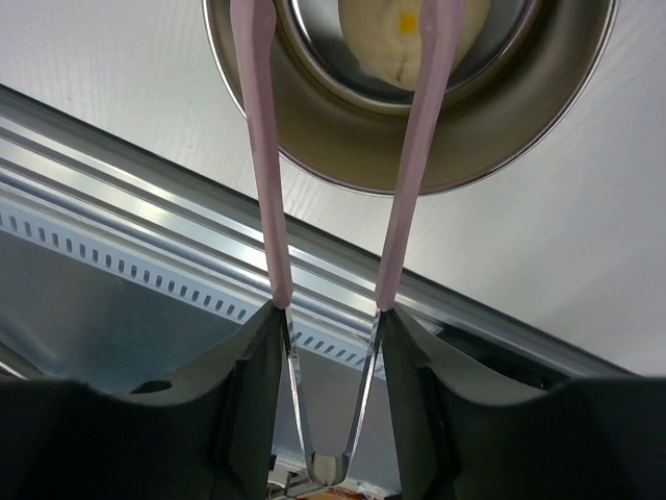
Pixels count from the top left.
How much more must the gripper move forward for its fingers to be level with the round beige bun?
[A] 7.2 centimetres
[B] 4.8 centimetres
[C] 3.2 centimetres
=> [A]
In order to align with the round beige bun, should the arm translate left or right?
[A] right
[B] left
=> [A]
